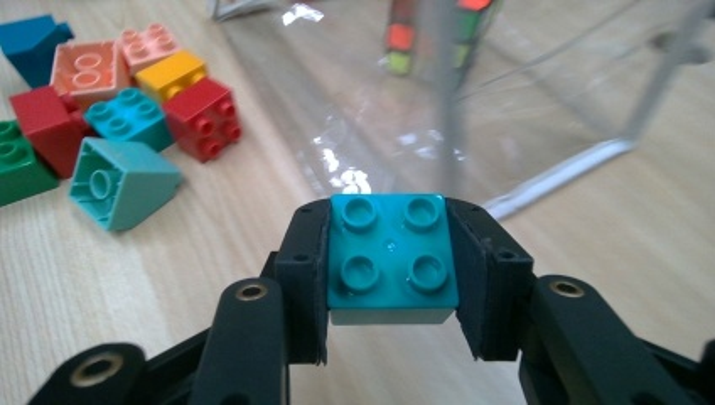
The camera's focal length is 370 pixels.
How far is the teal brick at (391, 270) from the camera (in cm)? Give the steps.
Physical size ≈ 3.4 cm
Edge pixels: (390, 195), (393, 323)
Apparent size = sqrt((393 - 390)^2 + (323 - 195)^2) = 128 px
Distance from the camera = focal length * physical size / apparent size = 370 * 3.4 / 128 = 9.8 cm
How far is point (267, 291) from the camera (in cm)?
6.8
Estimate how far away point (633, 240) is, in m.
0.196
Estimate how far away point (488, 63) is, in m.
0.278
